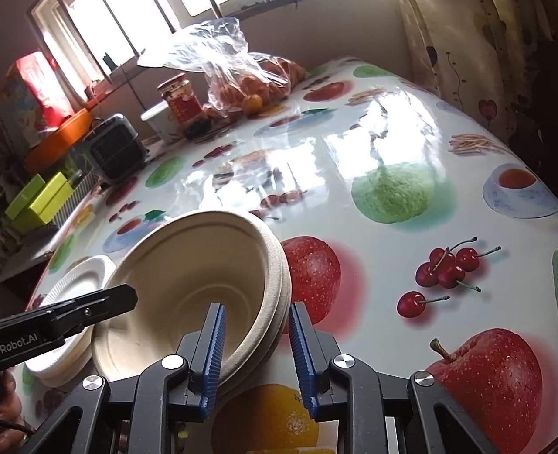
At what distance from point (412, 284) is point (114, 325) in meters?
0.195

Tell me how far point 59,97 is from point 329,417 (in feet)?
3.382

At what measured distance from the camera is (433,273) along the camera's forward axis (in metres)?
0.152

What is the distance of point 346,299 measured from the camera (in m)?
0.165

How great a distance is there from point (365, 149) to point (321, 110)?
0.500 ft

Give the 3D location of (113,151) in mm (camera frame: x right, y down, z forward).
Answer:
(-339, -163, 467)

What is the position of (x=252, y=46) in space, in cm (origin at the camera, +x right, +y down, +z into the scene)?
(-5.9, -48.8, 60.4)

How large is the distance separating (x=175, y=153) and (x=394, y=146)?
0.403 meters

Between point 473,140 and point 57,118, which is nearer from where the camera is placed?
point 473,140

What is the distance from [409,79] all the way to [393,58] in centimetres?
8.2

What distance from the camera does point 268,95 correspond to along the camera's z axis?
0.465 metres

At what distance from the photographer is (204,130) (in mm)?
512

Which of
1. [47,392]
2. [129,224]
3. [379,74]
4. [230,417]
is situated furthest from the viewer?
[379,74]

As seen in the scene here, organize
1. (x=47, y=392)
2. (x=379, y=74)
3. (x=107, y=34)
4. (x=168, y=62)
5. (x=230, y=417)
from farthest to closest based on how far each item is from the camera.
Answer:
(x=107, y=34)
(x=168, y=62)
(x=379, y=74)
(x=47, y=392)
(x=230, y=417)

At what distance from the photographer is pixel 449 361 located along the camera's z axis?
0.111 meters

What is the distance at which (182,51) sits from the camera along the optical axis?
1.527 feet

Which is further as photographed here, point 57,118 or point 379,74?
point 57,118

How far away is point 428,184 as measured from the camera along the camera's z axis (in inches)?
8.02

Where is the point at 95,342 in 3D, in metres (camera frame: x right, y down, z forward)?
(-0.112, 0.071, 0.126)

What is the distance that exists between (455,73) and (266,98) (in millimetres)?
384

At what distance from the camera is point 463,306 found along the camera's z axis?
0.421 feet

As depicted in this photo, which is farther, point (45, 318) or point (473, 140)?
point (473, 140)

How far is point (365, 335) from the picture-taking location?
14.2cm
